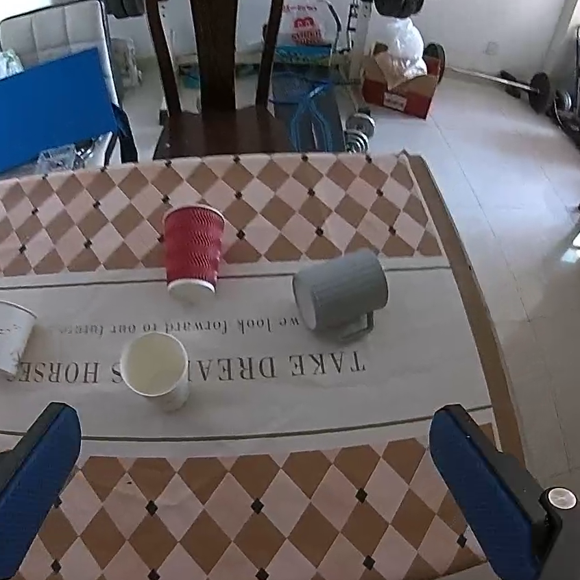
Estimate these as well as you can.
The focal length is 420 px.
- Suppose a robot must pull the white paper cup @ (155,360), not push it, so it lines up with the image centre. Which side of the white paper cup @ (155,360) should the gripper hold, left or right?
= right
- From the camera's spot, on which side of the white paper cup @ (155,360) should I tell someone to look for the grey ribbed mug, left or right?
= right
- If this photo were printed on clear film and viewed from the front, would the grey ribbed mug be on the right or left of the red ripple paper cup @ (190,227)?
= right
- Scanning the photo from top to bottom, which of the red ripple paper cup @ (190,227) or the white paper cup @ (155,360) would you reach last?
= the white paper cup
